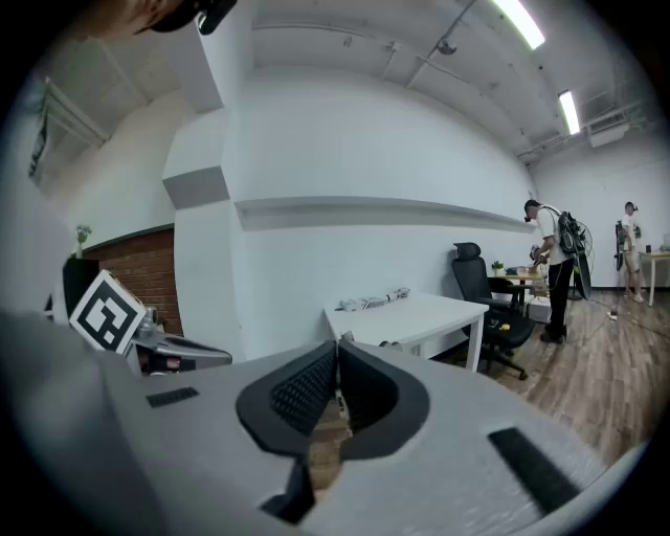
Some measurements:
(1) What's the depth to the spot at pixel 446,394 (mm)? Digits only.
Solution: 43
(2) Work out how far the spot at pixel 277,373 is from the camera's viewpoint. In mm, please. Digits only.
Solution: 64
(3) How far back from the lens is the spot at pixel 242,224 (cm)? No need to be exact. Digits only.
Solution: 99
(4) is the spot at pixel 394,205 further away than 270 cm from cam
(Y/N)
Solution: N
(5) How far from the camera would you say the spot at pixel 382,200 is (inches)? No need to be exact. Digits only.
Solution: 43
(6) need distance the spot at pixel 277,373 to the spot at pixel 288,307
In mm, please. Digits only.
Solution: 1058
